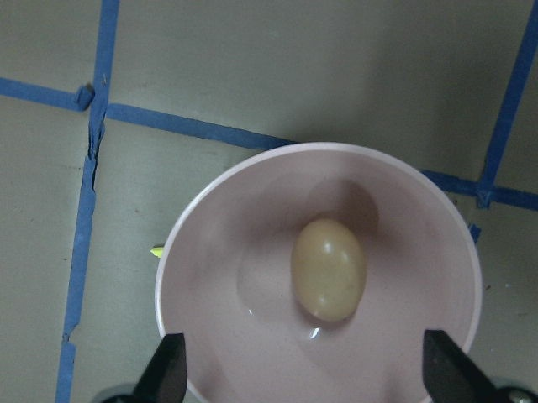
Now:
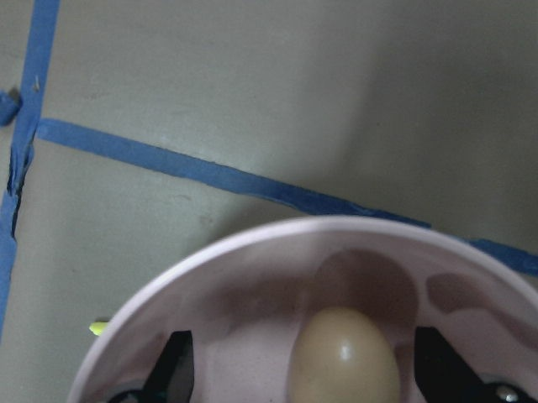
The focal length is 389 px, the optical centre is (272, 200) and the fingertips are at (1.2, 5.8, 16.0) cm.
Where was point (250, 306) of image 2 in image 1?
[261, 228]
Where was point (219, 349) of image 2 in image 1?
[243, 259]
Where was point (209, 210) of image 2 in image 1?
[229, 161]
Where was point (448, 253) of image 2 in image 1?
[387, 165]
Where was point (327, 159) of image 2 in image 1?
[310, 120]
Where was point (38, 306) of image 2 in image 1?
[112, 238]
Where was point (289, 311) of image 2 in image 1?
[289, 230]
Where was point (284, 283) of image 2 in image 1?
[284, 209]
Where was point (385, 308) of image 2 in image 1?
[356, 221]
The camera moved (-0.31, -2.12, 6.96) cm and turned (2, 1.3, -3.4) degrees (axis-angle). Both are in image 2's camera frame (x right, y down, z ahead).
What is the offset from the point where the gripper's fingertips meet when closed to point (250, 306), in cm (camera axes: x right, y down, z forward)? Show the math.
In image 1: (261, 228)
Lens distortion: small
Without the rotation = (261, 228) rotated by (-2, -1.3, 3.4) degrees = (250, 241)
Shift in y = 241 - 306 = -65 px
Pixels from centre = 241 - 200 = 41 px
Depth = (focal length · move down - pixels from centre · move ahead) / shift = (389 · (-2.12) - 41 · 6.96) / (-65) = (-824.68 - 285.36) / (-65) = -1110.04 / (-65) = 17.1 cm
Right of the camera = (x - centre x) · depth / focal length = (250 - 272) · 17.1 / 389 = -1.0 cm
Down from the camera = (y - centre y) · depth / focal length = (306 - 200) · 17.1 / 389 = 4.7 cm
From the fingertips = (right, down, depth) - fingertips = (-1.0, 4.7, 17.1) - (1.2, 5.8, 16.0) = (-2.2, -1.1, 1.1) cm
Between the fingers? maybe
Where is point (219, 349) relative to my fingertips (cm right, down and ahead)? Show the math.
In image 1: (243, 259)
Lens distortion: small
Without the rotation = (243, 259) rotated by (-2, -1.3, 3.4) degrees = (230, 271)
Shift in y = 271 - 349 = -78 px
Pixels from centre = 271 - 200 = 71 px
Depth = (focal length · move down - pixels from centre · move ahead) / shift = (389 · (-2.12) - 71 · 6.96) / (-78) = (-824.68 - 494.16) / (-78) = -1318.84 / (-78) = 16.9 cm
Right of the camera = (x - centre x) · depth / focal length = (219 - 272) · 16.9 / 389 = -2.3 cm
Down from the camera = (y - centre y) · depth / focal length = (349 - 200) · 16.9 / 389 = 6.5 cm
From the fingertips = (right, down, depth) - fingertips = (-2.3, 6.5, 16.9) - (1.2, 5.8, 16.0) = (-3.5, 0.7, 0.9) cm
Between the fingers? maybe
